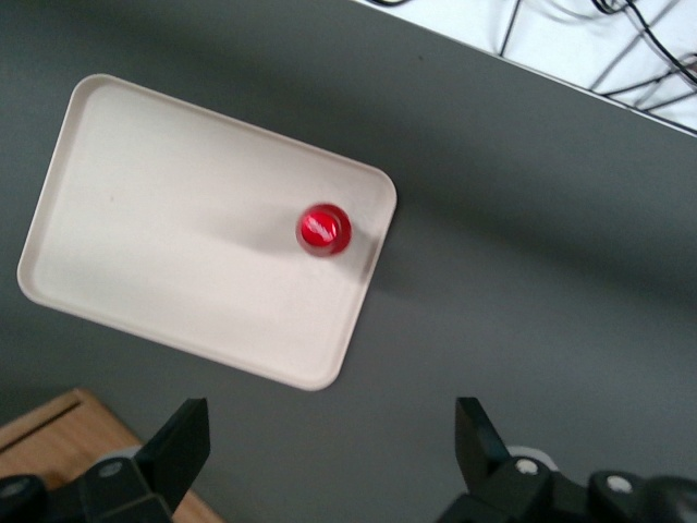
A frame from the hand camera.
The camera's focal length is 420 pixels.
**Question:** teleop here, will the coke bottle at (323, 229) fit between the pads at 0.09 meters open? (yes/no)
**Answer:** Yes

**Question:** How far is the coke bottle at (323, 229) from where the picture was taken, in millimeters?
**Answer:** About 363 millimeters

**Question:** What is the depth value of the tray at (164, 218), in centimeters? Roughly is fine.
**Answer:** About 48 centimeters

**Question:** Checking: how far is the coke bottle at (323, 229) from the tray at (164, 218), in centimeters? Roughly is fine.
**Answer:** About 23 centimeters

